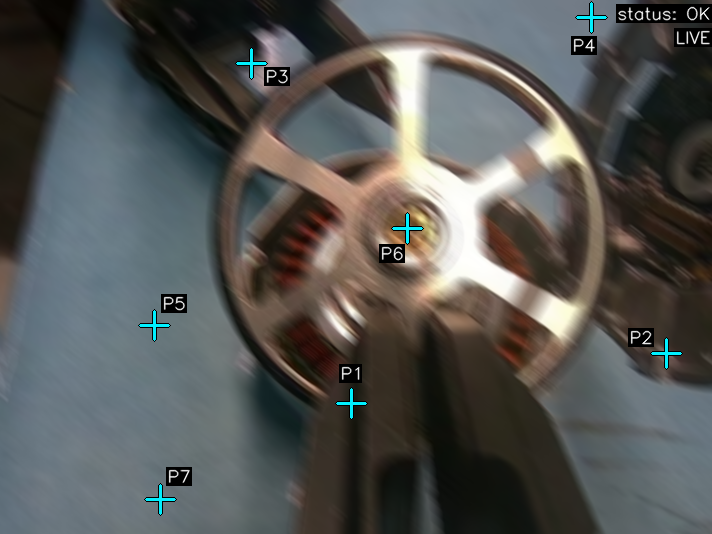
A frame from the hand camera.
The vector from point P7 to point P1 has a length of 8 cm.
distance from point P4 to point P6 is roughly 24 cm
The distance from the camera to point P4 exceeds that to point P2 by 16 cm.
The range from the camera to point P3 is 21 cm.
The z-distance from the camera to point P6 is 10 cm.
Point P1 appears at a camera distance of 7 cm.
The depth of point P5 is 14 cm.
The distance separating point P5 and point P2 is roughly 14 cm.
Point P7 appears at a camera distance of 12 cm.
